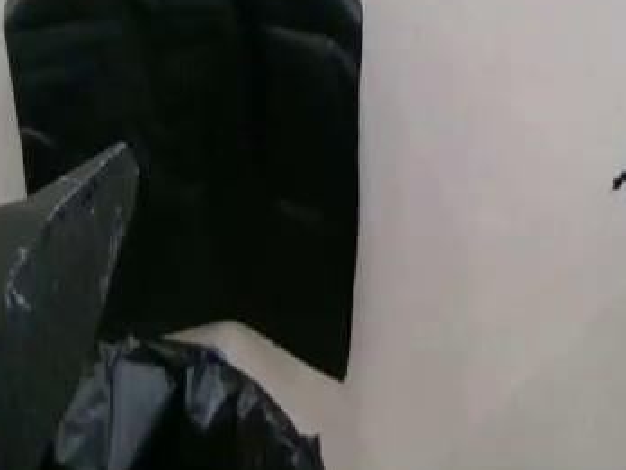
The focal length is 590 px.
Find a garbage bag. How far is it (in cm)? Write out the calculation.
Location: (182, 27)
Edges: (7, 41), (359, 49)
Span in the image = √((359 - 7)² + (49 - 41)²) = 352 px
True span ≈ 27.2 cm
Distance from the camera = focal length · true span / span in the image = 590 · 27.2 / 352 = 45.6 cm
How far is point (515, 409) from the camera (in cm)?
61.3
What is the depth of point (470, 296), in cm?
57.8
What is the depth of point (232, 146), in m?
0.518
